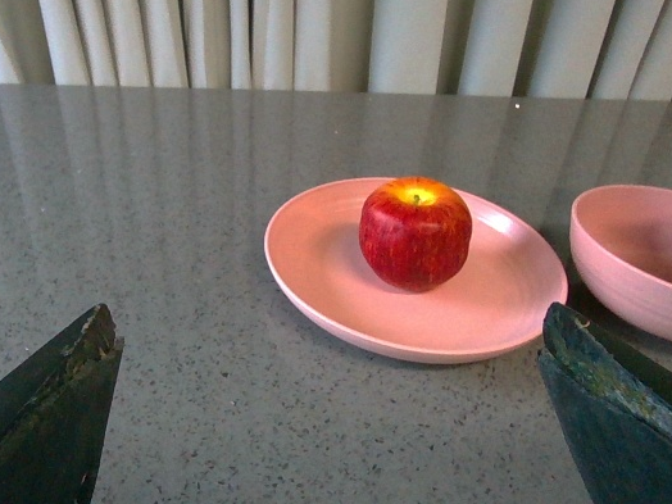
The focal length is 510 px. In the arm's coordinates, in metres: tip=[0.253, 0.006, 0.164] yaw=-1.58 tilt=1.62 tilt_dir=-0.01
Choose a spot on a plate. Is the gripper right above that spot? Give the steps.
Plate: at (486, 312)
Where the gripper would land: below the picture
Gap right in the picture ≈ 0.128 m
Gap up in the picture ≈ 0.171 m
Picture right, in the arm's axes = (cos(yaw), sin(yaw)) = (cos(-1.58), sin(-1.58)) = (-0.009, -1.000)
Picture up, in the arm's axes = (-sin(yaw), cos(yaw)) = (1.000, -0.009)
Move = gap right * picture right + gap up * picture up = 0.128 * (-0.009, -1.000) + 0.171 * (1.000, -0.009) = (0.170, -0.130) m
New position = tip + move = (0.253, 0.006) + (0.170, -0.130) = (0.423, -0.124) m
Length of the move = sqrt(0.170^2 + (-0.130)^2) = 0.214 m
Lined up (within 0.02 m)? 0.214 >= 0.02, so no
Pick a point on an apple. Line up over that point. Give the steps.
Apple: at (416, 221)
Where the gripper would land: below the picture
Gap right in the picture ≈ 0.077 m
Gap up in the picture ≈ 0.183 m
Picture right, in the arm's axes = (cos(yaw), sin(yaw)) = (cos(-1.58), sin(-1.58)) = (-0.009, -1.000)
Picture up, in the arm's axes = (-sin(yaw), cos(yaw)) = (1.000, -0.009)
Move = gap right * picture right + gap up * picture up = 0.077 * (-0.009, -1.000) + 0.183 * (1.000, -0.009) = (0.182, -0.079) m
New position = tip + move = (0.253, 0.006) + (0.182, -0.079) = (0.435, -0.073) m
Length of the move = sqrt(0.182^2 + (-0.079)^2) = 0.198 m
Lined up to begin with (within 0.02 m)? 0.198 >= 0.02, so no
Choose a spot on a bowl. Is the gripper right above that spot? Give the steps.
Bowl: at (626, 227)
Where the gripper would land: below the picture
Gap right in the picture ≈ 0.252 m
Gap up in the picture ≈ 0.239 m
Picture right, in the arm's axes = (cos(yaw), sin(yaw)) = (cos(-1.58), sin(-1.58)) = (-0.009, -1.000)
Picture up, in the arm's axes = (-sin(yaw), cos(yaw)) = (1.000, -0.009)
Move = gap right * picture right + gap up * picture up = 0.252 * (-0.009, -1.000) + 0.239 * (1.000, -0.009) = (0.237, -0.254) m
New position = tip + move = (0.253, 0.006) + (0.237, -0.254) = (0.490, -0.248) m
Length of the move = sqrt(0.237^2 + (-0.254)^2) = 0.347 m
Lined up (within 0.02 m)? 0.347 >= 0.02, so no
